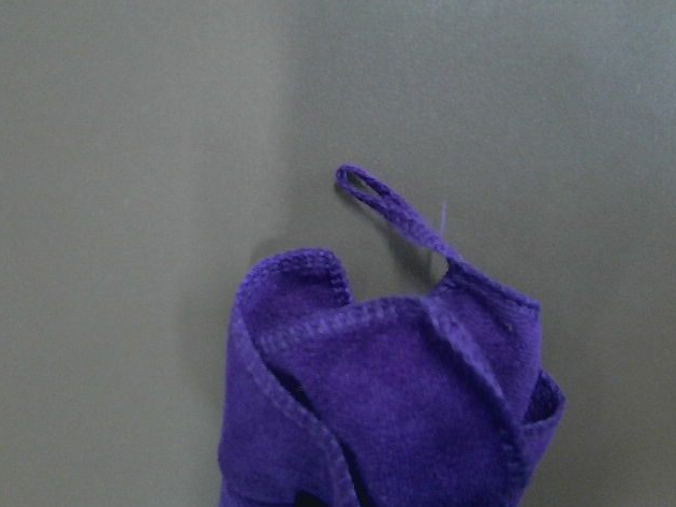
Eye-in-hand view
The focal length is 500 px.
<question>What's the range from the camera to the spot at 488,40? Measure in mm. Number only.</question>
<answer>155</answer>
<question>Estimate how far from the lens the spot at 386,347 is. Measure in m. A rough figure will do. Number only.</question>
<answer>0.14</answer>
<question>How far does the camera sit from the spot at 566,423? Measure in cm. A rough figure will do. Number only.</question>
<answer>16</answer>
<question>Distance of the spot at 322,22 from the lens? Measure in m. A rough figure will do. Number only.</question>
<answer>0.16</answer>
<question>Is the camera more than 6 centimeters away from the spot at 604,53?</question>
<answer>Yes.</answer>
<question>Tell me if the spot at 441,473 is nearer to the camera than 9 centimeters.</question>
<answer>No.</answer>
